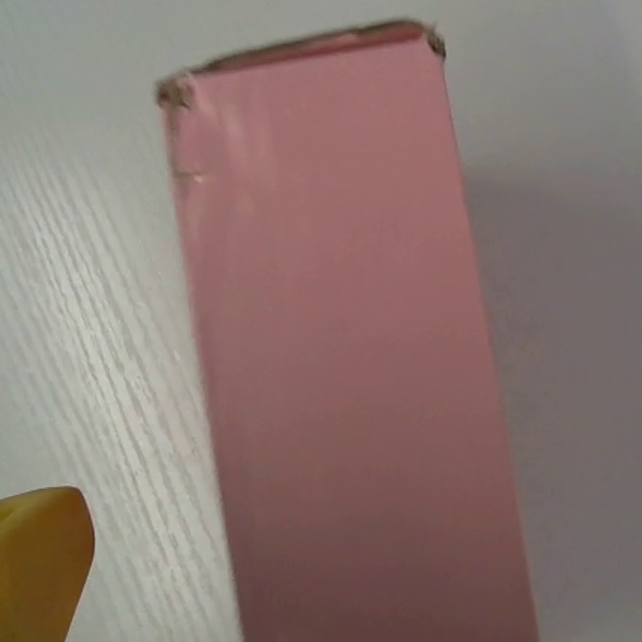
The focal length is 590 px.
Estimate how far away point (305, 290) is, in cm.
7.6
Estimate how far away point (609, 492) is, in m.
0.170
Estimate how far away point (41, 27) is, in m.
0.187
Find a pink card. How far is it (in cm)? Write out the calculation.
Location: (342, 351)
Edges: (201, 378), (488, 332)
Apparent span = √((488 - 201)² + (378 - 332)²) = 291 px
True span ≈ 3.8 cm
Distance = focal length × true span / apparent span = 590 × 3.8 / 291 = 7.7 cm
